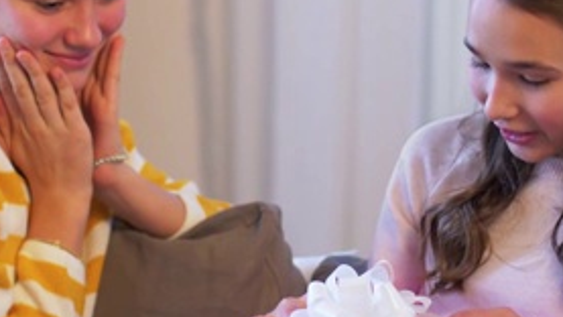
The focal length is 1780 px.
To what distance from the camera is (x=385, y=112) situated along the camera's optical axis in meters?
3.43

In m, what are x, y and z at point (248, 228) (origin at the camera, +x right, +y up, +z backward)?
(-0.04, -0.09, -2.17)

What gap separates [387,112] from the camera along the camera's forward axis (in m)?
3.43

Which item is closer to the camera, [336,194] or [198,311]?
[198,311]

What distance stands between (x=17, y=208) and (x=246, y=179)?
1.62 meters

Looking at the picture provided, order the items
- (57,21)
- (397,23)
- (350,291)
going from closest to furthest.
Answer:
1. (350,291)
2. (57,21)
3. (397,23)

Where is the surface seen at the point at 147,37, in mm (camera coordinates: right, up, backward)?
(-281, 254, -3731)

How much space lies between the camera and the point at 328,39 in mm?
3455

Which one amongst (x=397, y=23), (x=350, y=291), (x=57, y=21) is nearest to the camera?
(x=350, y=291)

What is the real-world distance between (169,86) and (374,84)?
0.51 m

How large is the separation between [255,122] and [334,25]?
11.1 inches

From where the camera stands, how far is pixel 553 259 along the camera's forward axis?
194cm

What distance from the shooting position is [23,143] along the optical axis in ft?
6.57

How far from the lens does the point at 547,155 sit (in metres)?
1.93

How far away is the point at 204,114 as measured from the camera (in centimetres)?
371

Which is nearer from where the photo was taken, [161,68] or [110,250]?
[110,250]

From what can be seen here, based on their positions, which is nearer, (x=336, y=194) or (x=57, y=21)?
(x=57, y=21)

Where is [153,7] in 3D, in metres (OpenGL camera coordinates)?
(-0.27, 0.32, -3.72)

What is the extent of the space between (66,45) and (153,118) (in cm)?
177

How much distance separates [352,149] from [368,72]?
0.16 m

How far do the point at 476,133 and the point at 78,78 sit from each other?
461 millimetres

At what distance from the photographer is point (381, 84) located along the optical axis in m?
3.43

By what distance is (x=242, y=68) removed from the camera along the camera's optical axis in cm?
359
